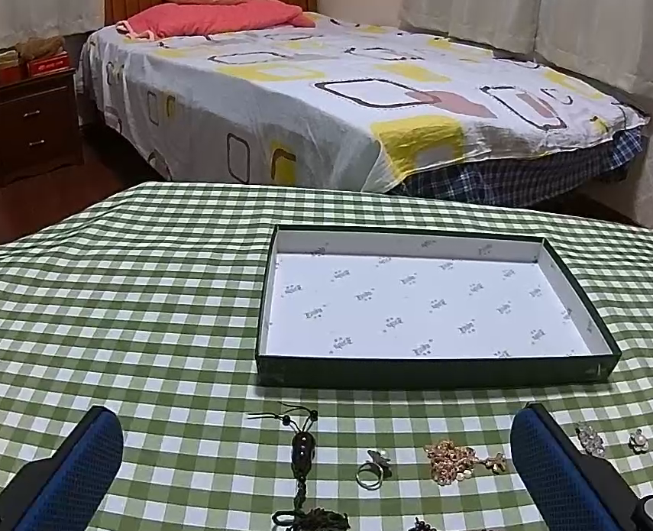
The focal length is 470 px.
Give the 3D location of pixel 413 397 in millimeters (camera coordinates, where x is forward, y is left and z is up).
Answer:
(370, -71, -107)

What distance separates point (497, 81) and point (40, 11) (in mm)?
2085

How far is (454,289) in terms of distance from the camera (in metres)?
0.50

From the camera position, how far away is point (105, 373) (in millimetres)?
367

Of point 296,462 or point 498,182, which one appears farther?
point 498,182

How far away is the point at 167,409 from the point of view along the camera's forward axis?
13.51 inches

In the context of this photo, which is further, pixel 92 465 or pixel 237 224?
pixel 237 224

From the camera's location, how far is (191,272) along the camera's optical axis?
19.68 inches

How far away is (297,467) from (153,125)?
54.85 inches

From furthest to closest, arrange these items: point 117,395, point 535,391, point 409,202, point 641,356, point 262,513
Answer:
point 409,202
point 641,356
point 535,391
point 117,395
point 262,513

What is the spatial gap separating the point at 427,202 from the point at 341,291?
300 mm

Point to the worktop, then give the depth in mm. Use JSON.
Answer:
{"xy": [51, 322], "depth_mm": 413}

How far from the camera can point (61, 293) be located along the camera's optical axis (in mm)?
453

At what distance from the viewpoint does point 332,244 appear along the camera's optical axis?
1.761 feet

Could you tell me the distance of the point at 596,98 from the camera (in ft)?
4.72

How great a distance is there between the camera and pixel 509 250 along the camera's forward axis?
54.4 centimetres

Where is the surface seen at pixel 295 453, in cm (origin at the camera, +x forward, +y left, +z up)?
(30.8, 2.1, -13.0)

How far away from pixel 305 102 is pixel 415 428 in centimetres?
65.4

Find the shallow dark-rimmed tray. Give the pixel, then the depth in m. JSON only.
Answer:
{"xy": [433, 375], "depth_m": 0.367}
